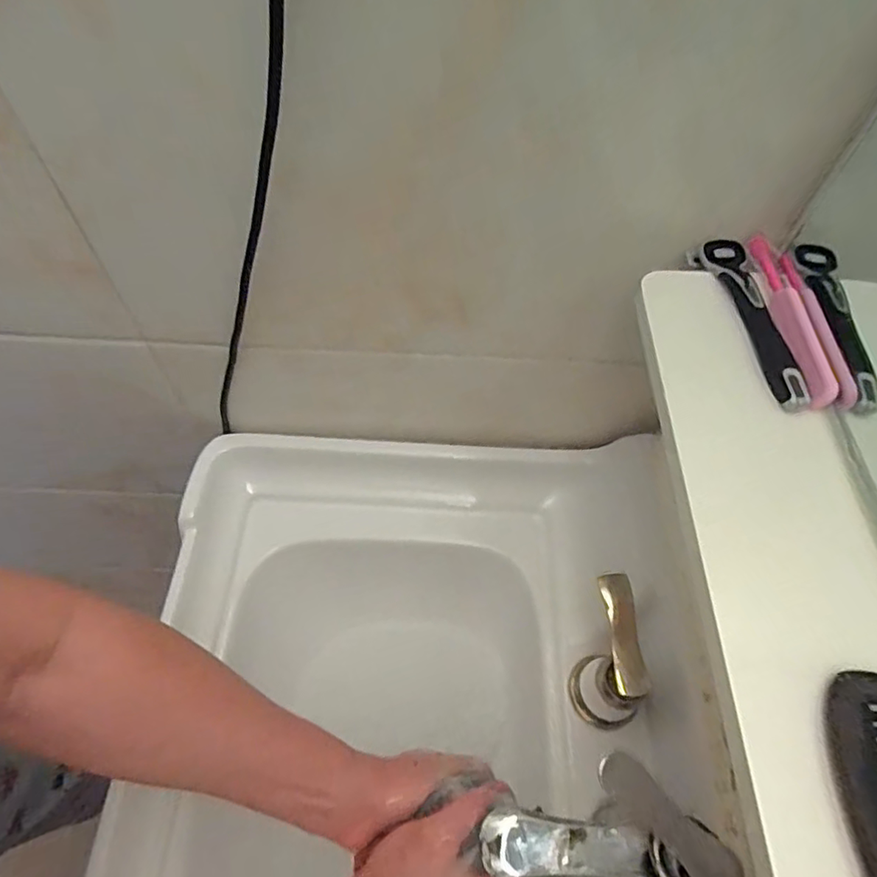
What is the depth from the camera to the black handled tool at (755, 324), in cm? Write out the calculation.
Opposite edges: (708, 241), (810, 402)
Actual span across the line of sight ≈ 11.8 cm
Span in the image = √((810 - 708)² + (402 - 241)²) = 191 px
Focal length ≈ 560 px
Distance from the camera = focal length × actual span / span in the image = 560 × 11.8 / 191 = 34.6 cm
